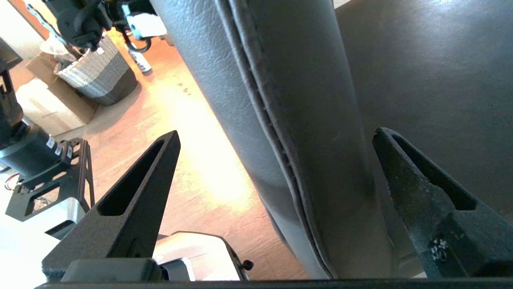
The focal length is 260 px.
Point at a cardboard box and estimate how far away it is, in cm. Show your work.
Position in the image: (59, 110)
Endpoints: (29, 119), (67, 84)
Apparent size = sqrt((67 - 29)**2 + (119 - 84)**2) = 52 px
Real size ~ 36.8 cm
Distance = focal length * real size / apparent size = 260 * 36.8 / 52 = 184.0 cm
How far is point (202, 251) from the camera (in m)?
0.563
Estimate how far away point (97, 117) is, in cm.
183.7
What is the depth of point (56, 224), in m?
0.408
